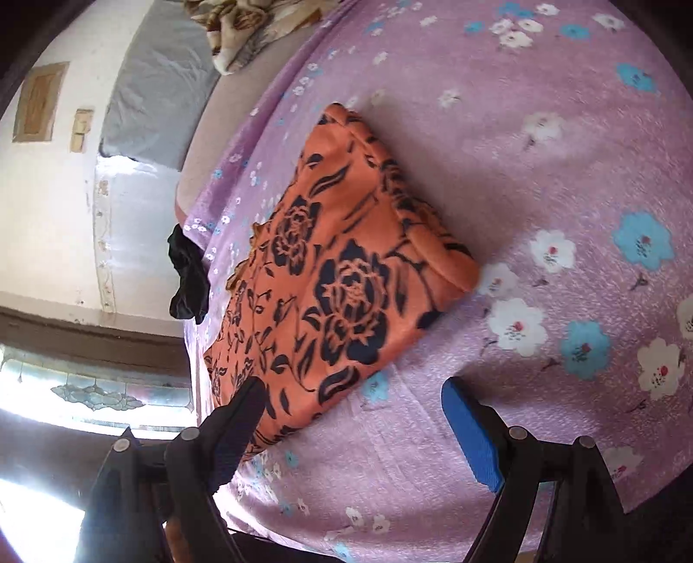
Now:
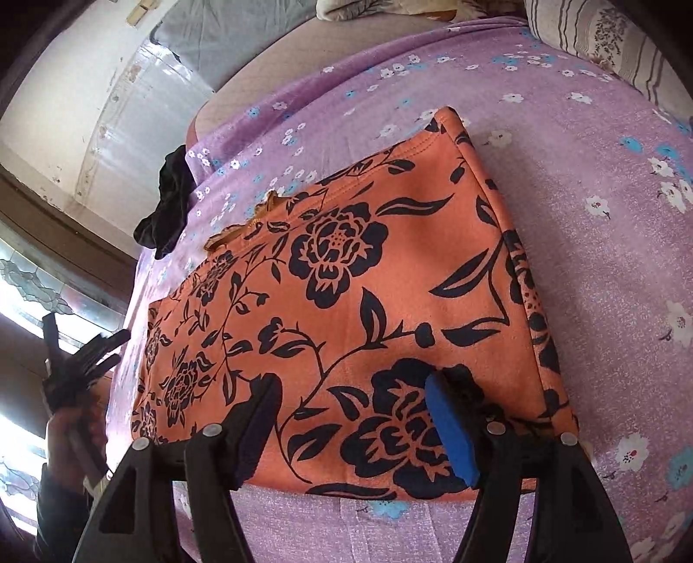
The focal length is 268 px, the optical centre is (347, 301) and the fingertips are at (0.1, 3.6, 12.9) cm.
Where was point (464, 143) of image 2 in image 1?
[351, 122]
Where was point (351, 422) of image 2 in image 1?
[319, 331]
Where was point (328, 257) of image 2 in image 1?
[294, 241]
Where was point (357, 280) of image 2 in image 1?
[310, 245]
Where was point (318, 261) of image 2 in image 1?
[290, 248]
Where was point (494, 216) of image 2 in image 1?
[375, 160]
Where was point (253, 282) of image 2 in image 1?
[259, 288]
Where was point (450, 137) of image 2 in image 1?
[339, 123]
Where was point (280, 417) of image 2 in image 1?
[290, 357]
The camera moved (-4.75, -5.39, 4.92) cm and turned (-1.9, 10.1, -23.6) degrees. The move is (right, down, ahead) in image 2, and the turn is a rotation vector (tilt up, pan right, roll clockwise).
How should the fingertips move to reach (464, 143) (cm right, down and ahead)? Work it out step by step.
Same point in image 1: (351, 122)
Lens distortion: too large to triangulate
Depth by eye ≈ 14.0 cm
Right of the camera ≈ 7.7 cm
Down from the camera ≈ -10.3 cm
Offset = (right, down, depth) - fingertips = (7.7, -10.3, 14.0) - (0.1, 3.6, 12.9) = (7.6, -13.9, 1.1) cm
Would the fingertips close on that exact spot? no
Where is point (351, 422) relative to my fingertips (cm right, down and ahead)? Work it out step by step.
Same point in image 1: (319, 331)
Lens distortion: small
Corrected for the turn = (319, 331) rotated by (1.9, -10.1, 23.6) degrees = (263, 299)
Parallax in y = 299 - 422 = -123 px
Pixels from centre = 299 - 301 = -2 px
Depth = (focal length * move down - pixels from centre * move ahead) / parallax = (268 * (-5.39) - (-2) * 4.92) / (-123) = (-1444.52 - (-9.84)) / (-123) = -1434.68 / (-123) = 11.7 cm
Right of the camera ≈ 0.2 cm
Down from the camera ≈ 5.7 cm
Offset = (right, down, depth) - fingertips = (0.2, 5.7, 11.7) - (0.1, 3.6, 12.9) = (0.1, 2.1, -1.2) cm
Would the fingertips close on that exact spot? maybe
